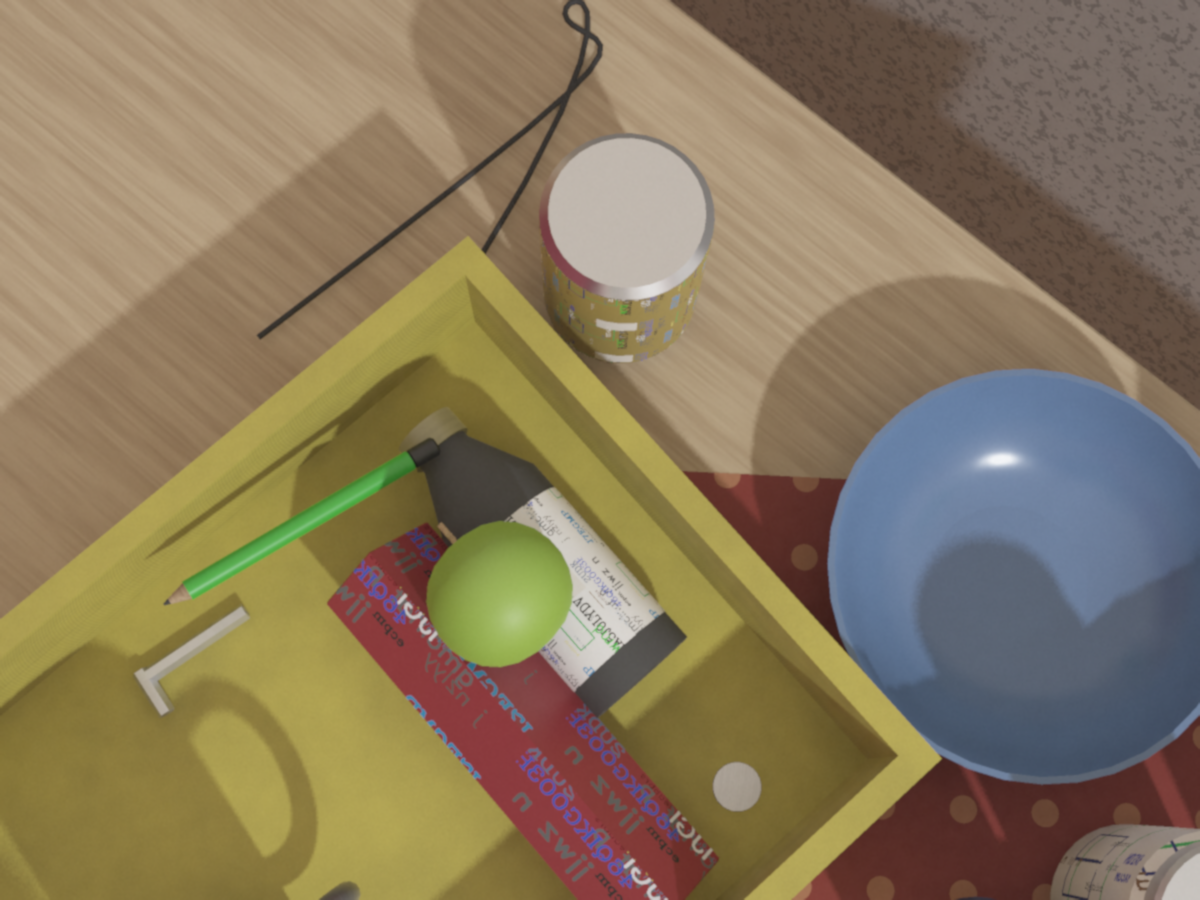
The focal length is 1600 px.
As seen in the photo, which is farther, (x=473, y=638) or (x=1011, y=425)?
(x=1011, y=425)

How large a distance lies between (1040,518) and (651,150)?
0.839ft

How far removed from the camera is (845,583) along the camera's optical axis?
71.5cm

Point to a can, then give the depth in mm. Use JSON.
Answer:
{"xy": [624, 245], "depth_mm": 665}

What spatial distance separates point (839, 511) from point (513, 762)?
179 millimetres

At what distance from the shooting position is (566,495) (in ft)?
2.47

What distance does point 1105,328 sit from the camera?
1240mm

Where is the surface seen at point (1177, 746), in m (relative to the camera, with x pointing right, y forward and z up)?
(0.265, 0.735, -0.136)

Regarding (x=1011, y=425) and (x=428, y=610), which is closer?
(x=428, y=610)

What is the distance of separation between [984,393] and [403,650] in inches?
11.23

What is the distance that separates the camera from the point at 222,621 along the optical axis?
73.0 centimetres

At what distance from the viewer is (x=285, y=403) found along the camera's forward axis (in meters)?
0.69

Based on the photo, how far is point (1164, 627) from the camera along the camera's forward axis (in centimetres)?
72.7

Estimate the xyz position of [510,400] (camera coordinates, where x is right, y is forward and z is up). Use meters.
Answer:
(-0.043, 0.761, 0.024)

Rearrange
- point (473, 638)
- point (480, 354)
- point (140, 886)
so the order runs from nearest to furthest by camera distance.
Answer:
point (473, 638) < point (140, 886) < point (480, 354)

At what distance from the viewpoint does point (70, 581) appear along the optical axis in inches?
26.29

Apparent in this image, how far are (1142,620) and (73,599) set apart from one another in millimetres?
474

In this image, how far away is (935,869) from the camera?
2.368 feet
